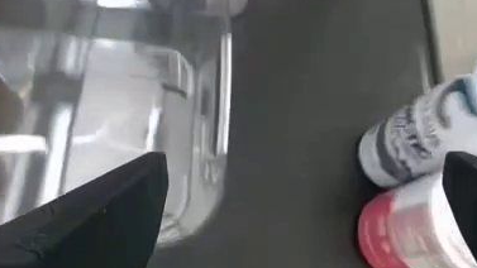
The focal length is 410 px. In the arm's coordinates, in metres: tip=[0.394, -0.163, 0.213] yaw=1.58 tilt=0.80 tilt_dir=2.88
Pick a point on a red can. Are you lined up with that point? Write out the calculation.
Red can: at (419, 238)
Spot straight below the gripper: (206, 245)
Offset right in the picture ~ 0.113 m
Offset up in the picture ~ -0.002 m
Picture right, in the arm's axes = (cos(yaw), sin(yaw)) = (cos(1.58), sin(1.58)) = (-0.009, 1.000)
Picture up, in the arm's axes = (-sin(yaw), cos(yaw)) = (-1.000, -0.009)
Move = offset right * picture right + offset up * picture up = 0.113 * (-0.009, 1.000) + (-0.002) * (-1.000, -0.009) = (0.001, 0.113) m
Goal = tip + move = (0.394, -0.163) + (0.001, 0.113) = (0.395, -0.050) m
Length of the move = sqrt(0.001**2 + 0.113**2) = 0.113 m
Lined up (within 0.02 m)? 0.113 >= 0.02, so no
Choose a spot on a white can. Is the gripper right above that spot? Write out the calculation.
White can: at (458, 118)
Spot straight below the gripper: (206, 245)
Offset right in the picture ~ 0.119 m
Offset up in the picture ~ 0.058 m
Picture right, in the arm's axes = (cos(yaw), sin(yaw)) = (cos(1.58), sin(1.58)) = (-0.009, 1.000)
Picture up, in the arm's axes = (-sin(yaw), cos(yaw)) = (-1.000, -0.009)
Move = offset right * picture right + offset up * picture up = 0.119 * (-0.009, 1.000) + 0.058 * (-1.000, -0.009) = (-0.059, 0.118) m
Goal = tip + move = (0.394, -0.163) + (-0.059, 0.118) = (0.335, -0.045) m
Length of the move = sqrt((-0.059)**2 + 0.118**2) = 0.132 m
Lined up (within 0.02 m)? 0.132 >= 0.02, so no
